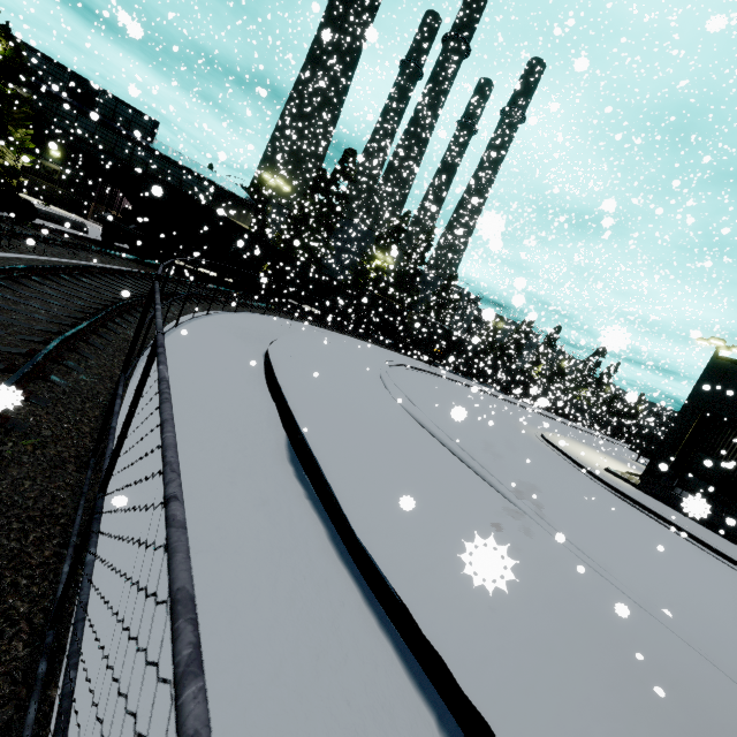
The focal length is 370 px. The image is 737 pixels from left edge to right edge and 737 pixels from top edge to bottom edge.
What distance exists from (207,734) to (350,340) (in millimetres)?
29382

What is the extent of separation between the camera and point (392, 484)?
6441 mm

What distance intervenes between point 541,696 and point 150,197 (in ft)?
74.5

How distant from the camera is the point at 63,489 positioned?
3.41 meters

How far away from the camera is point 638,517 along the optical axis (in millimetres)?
14289

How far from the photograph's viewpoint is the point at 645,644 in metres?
5.11

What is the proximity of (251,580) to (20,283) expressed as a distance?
29.2 ft

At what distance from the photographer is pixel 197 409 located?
632 cm

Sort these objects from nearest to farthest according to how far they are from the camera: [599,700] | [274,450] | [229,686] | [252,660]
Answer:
[229,686] → [252,660] → [599,700] → [274,450]

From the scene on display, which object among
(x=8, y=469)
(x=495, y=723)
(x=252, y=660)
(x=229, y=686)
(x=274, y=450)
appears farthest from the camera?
(x=274, y=450)

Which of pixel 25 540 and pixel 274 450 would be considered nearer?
pixel 25 540

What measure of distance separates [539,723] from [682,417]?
2164 centimetres

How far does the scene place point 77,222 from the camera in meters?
21.6

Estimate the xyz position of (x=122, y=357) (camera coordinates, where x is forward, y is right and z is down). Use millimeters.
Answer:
(6902, -4605, -205)

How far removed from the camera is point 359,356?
2211 centimetres

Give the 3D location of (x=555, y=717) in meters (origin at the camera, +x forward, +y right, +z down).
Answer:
(3.26, 1.66, 3.09)

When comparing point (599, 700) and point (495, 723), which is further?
point (599, 700)

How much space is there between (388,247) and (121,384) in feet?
152

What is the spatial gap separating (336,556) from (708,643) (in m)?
7.30

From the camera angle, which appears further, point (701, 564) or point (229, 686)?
point (701, 564)

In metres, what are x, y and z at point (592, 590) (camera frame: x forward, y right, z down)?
(5.95, 3.62, 3.58)

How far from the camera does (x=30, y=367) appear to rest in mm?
4555

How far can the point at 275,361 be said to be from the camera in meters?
11.5
